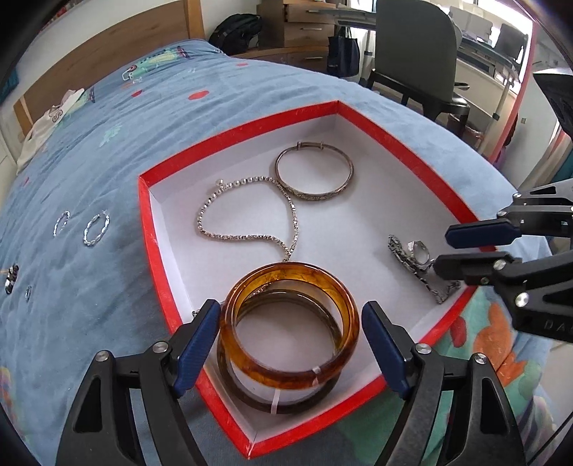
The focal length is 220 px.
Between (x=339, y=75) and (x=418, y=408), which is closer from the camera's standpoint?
(x=418, y=408)

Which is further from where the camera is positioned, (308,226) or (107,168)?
(107,168)

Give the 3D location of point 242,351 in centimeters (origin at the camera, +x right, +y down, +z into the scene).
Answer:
(-2.2, 4.9, 9.1)

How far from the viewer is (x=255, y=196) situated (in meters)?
0.17

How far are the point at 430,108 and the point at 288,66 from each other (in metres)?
0.59

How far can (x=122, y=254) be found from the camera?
0.464 feet

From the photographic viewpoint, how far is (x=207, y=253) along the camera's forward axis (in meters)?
0.15

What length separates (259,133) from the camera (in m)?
0.18

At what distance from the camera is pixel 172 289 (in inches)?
4.76

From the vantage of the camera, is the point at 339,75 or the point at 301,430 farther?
the point at 339,75

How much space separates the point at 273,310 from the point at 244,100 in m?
0.30

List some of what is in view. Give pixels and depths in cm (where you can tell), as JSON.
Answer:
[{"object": "chair", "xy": [415, 53]}, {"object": "silver watch", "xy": [404, 256], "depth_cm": 14.5}, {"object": "red-rimmed box", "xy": [398, 146], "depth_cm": 15.9}, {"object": "silver bangle", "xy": [315, 195]}, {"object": "dark bangle", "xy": [229, 380]}, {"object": "amber bangle", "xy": [343, 304]}]

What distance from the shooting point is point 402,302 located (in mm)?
131

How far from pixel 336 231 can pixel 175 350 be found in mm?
128

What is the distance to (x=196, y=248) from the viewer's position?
0.498 feet

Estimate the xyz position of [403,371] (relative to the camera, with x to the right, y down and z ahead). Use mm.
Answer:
(40, 45, 62)

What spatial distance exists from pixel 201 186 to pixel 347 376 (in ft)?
0.60

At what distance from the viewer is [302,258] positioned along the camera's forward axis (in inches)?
5.81
